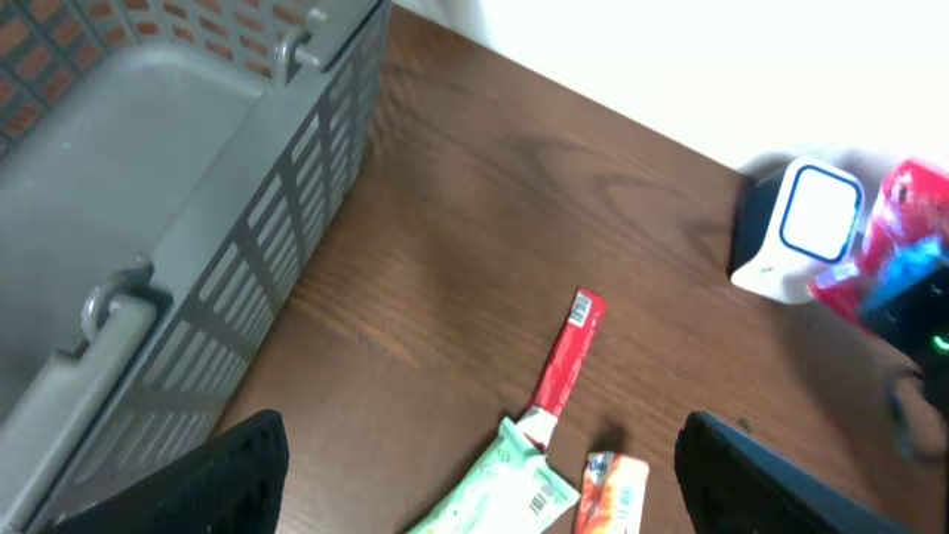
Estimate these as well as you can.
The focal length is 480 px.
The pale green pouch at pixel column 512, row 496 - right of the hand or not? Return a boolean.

True

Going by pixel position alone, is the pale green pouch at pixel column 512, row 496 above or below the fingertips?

Below.

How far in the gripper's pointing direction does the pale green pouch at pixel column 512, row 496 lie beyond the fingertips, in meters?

Approximately 0.18 m.

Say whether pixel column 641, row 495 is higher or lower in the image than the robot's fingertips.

Lower.

